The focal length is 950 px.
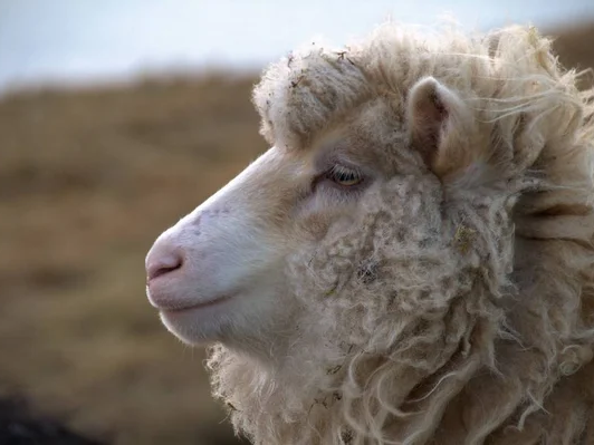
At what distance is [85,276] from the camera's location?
1070 cm

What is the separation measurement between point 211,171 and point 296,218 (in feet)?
32.6

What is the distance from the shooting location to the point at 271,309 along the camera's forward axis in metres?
2.80

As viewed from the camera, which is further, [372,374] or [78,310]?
[78,310]

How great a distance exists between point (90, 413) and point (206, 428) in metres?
0.91

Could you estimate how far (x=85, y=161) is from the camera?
547 inches

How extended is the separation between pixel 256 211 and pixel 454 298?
643mm

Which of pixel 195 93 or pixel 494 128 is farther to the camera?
pixel 195 93

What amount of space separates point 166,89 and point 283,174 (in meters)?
13.8

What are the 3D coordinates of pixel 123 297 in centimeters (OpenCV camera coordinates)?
(-178, 77, 974)

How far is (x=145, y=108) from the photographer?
15653 millimetres

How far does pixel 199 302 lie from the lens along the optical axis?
2753mm

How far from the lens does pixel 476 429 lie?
8.58 feet

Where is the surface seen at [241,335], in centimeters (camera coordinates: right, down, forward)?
(-17, 34, 284)

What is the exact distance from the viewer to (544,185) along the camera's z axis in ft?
8.87

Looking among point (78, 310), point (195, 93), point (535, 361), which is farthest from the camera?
point (195, 93)

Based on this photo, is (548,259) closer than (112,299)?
Yes

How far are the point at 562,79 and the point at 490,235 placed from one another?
62 cm

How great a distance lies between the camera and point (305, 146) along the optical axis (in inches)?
114

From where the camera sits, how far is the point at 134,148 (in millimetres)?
14340

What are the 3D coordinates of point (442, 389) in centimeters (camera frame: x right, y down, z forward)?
(40, 46, 264)

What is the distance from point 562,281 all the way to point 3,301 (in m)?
8.60

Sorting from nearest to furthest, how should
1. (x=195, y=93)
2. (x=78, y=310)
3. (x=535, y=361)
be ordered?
(x=535, y=361) < (x=78, y=310) < (x=195, y=93)
